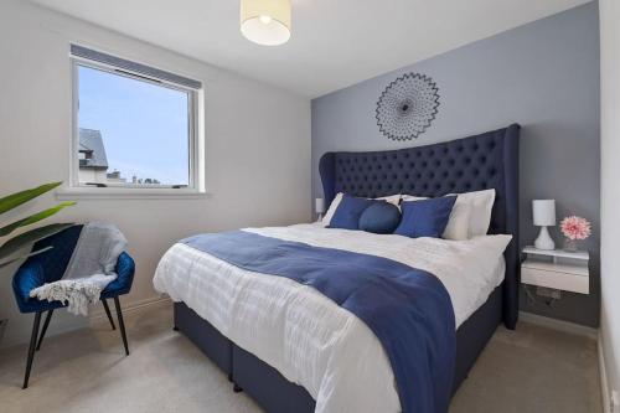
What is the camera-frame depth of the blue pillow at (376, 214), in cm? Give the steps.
Edges: (359, 217), (400, 217)
Real size parallel to the image plane ≈ 37.6 cm
Size in pixels = 400 - 359 = 41 px
Focal length ≈ 290 px
Distance = focal length × real size / size in pixels = 290 × 37.6 / 41 = 266.0 cm
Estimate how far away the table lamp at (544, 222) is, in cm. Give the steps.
Edges: (543, 199), (545, 250)
Real size parallel to the image plane ≈ 38.0 cm
Size in pixels = √((545 - 543)² + (250 - 199)²) = 51 px
Distance = focal length × real size / size in pixels = 290 × 38.0 / 51 = 216.1 cm
